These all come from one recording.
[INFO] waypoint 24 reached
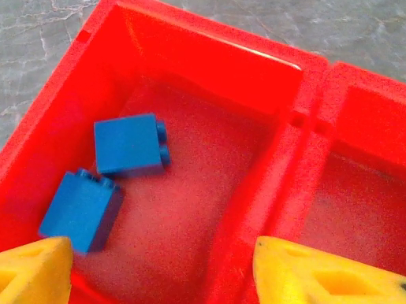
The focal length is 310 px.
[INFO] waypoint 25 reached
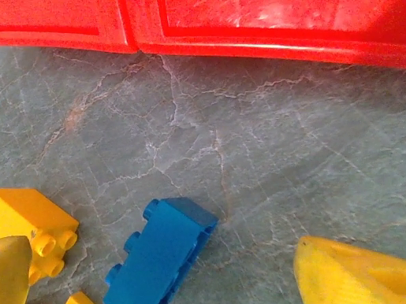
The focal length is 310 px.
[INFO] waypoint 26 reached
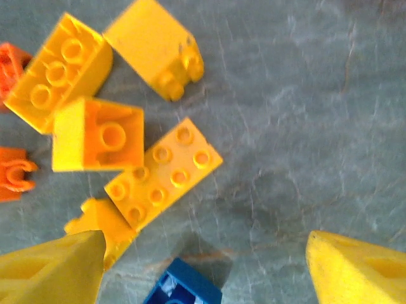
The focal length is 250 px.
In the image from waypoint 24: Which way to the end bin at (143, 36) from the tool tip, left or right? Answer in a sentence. Measured against the claw, the end bin at (143, 36) lies left.
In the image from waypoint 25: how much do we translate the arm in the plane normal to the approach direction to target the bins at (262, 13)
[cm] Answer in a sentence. Lining the jaws up with the bins at (262, 13) requires a translation of 3.4 centimeters right and 6.4 centimeters up.
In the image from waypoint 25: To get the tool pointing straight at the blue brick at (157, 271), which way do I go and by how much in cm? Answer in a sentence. Before approaching the blue brick at (157, 271), the arm must first move 0.2 centimeters left and 2.3 centimeters down.
